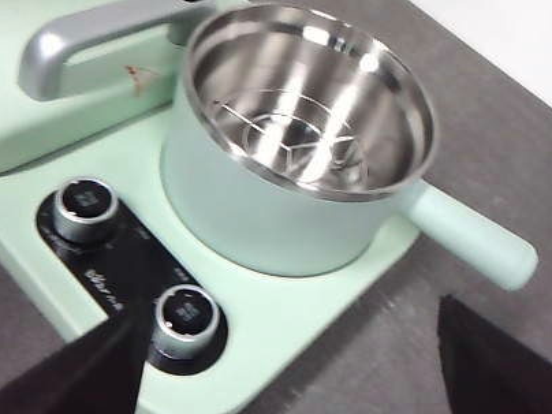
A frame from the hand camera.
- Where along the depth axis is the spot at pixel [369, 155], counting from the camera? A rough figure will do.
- 40 cm
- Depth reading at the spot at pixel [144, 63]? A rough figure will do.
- 40 cm
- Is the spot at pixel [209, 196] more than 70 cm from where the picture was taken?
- no
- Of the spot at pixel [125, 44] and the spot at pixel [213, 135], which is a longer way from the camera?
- the spot at pixel [125, 44]
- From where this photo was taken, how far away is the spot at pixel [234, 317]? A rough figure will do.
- 35 cm
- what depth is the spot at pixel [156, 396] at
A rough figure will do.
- 31 cm
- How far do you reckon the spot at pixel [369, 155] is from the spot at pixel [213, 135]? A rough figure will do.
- 13 cm
